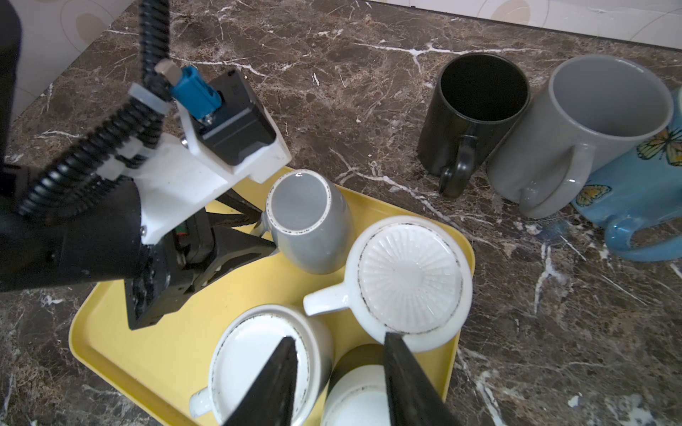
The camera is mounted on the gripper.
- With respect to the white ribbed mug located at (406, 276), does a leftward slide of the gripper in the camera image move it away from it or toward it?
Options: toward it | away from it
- away from it
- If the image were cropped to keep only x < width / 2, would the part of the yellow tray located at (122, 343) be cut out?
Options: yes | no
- no
